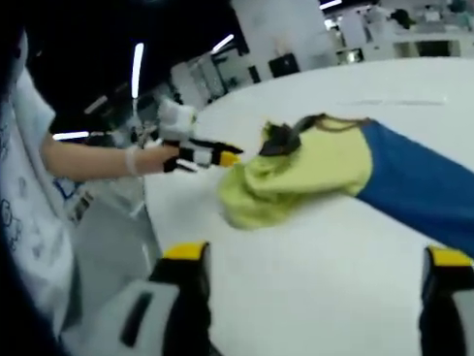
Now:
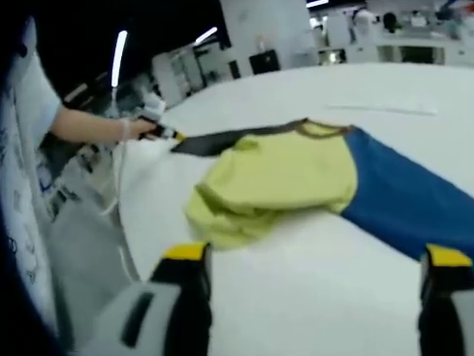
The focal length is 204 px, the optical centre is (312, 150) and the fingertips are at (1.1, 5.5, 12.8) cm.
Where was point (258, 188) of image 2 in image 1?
[280, 174]
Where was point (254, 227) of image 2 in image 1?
[277, 210]
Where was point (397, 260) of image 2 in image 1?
[409, 238]
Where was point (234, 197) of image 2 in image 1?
[259, 183]
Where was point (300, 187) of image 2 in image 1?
[319, 173]
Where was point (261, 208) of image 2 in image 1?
[283, 192]
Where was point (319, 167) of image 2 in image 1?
[336, 156]
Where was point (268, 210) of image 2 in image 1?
[290, 195]
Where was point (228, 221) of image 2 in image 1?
[253, 204]
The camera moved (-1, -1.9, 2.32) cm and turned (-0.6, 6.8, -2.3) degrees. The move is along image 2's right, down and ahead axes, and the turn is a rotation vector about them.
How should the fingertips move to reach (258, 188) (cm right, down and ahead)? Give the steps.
In image 1: (280, 174)
Lens distortion: small
Without the rotation = (280, 174) rotated by (0.6, -6.8, 2.3) degrees = (254, 171)
Parallax in y = 171 - 188 = -17 px
Pixels from centre = 171 - 150 = 21 px
Depth = (focal length * move down - pixels from centre * move ahead) / parallax = (204 * (-1.9) - 21 * 2.32) / (-17) = (-387.6 - 48.72) / (-17) = -436.32 / (-17) = 25.7 cm
Right of the camera ~ -7.1 cm
Down from the camera ~ 4.9 cm
Offset = (right, down, depth) - fingertips = (-7.1, 4.9, 25.7) - (1.1, 5.5, 12.8) = (-8.2, -0.6, 12.9) cm
Between the fingers? no
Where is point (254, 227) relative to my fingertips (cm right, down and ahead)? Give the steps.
In image 1: (277, 210)
Lens distortion: too large to triangulate
Depth by eye ~ 23.8 cm
Right of the camera ~ -7.3 cm
Down from the camera ~ 9.7 cm
Offset = (right, down, depth) - fingertips = (-7.3, 9.7, 23.8) - (1.1, 5.5, 12.8) = (-8.4, 4.2, 11.0) cm
Between the fingers? no
